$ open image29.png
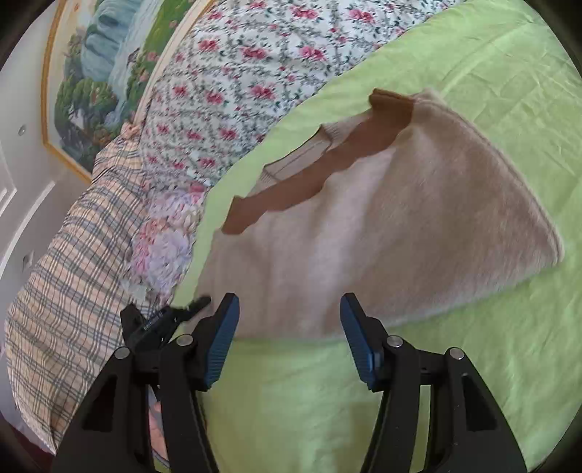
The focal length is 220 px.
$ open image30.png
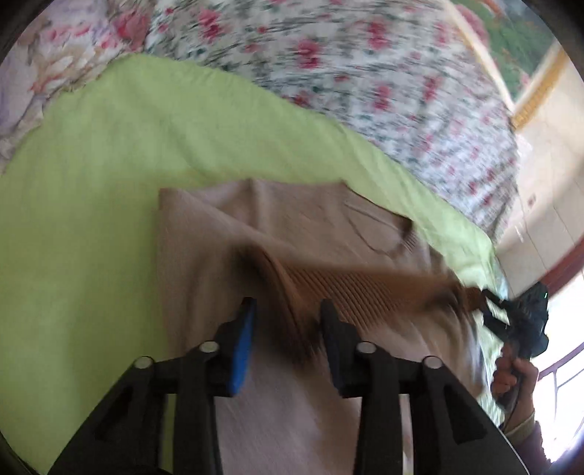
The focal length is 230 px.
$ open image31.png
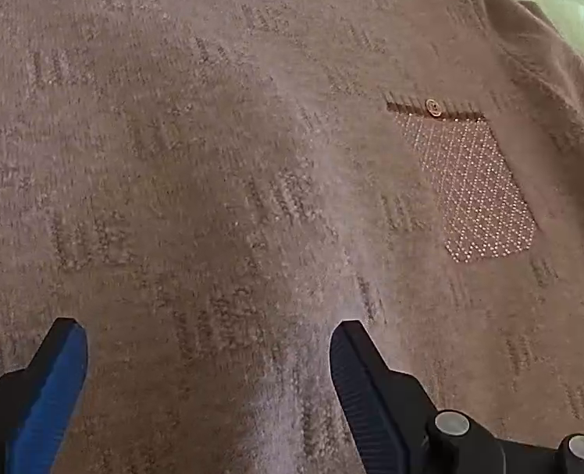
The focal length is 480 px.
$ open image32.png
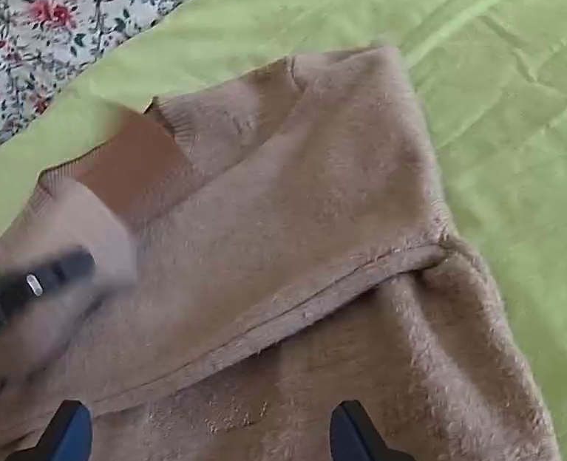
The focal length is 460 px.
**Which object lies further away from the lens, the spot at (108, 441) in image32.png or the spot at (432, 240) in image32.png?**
The spot at (108, 441) in image32.png

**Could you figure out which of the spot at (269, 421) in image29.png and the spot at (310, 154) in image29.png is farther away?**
The spot at (310, 154) in image29.png

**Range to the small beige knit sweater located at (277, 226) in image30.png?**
19.8 cm

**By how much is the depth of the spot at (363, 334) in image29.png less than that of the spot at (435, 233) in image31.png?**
13.8 cm

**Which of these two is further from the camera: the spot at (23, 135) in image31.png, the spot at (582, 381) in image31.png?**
The spot at (582, 381) in image31.png

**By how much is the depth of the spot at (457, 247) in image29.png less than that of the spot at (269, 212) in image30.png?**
8.1 cm

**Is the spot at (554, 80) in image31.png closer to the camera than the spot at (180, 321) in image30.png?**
Nope

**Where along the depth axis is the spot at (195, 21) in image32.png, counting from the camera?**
41.1 cm

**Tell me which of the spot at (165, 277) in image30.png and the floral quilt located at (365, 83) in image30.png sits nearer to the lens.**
The spot at (165, 277) in image30.png

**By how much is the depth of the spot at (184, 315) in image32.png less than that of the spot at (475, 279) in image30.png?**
20.9 cm

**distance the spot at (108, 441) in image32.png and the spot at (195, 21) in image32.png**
37.6 cm

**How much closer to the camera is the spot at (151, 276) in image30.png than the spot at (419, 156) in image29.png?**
4.7 cm

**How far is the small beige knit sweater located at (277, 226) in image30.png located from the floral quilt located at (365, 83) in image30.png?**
27.7 cm

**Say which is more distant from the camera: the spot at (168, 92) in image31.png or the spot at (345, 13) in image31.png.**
The spot at (345, 13) in image31.png

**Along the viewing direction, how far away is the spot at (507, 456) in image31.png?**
7.8 cm

